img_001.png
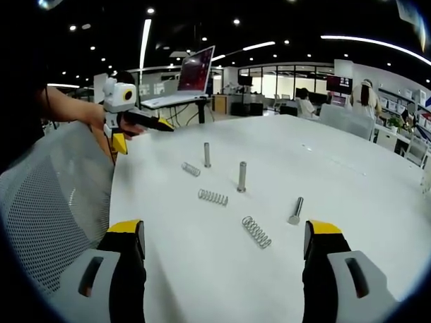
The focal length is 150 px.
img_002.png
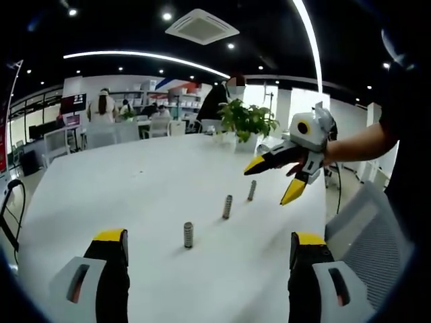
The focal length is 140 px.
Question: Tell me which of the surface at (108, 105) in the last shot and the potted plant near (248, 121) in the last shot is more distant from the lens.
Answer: the surface at (108, 105) in the last shot

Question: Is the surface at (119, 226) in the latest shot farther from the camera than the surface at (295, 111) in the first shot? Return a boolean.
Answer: false

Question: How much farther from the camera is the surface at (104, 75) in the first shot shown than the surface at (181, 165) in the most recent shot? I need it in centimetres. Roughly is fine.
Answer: 308 cm

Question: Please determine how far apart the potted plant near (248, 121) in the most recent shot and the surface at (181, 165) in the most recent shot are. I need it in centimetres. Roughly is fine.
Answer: 49 cm

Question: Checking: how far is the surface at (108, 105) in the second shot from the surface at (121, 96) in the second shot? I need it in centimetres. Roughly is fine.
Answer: 299 cm

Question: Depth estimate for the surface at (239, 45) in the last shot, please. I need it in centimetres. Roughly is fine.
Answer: 283 cm

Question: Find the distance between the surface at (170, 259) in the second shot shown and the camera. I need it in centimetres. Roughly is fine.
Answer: 19 cm

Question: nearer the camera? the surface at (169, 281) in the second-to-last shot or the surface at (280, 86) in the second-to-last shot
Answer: the surface at (169, 281) in the second-to-last shot

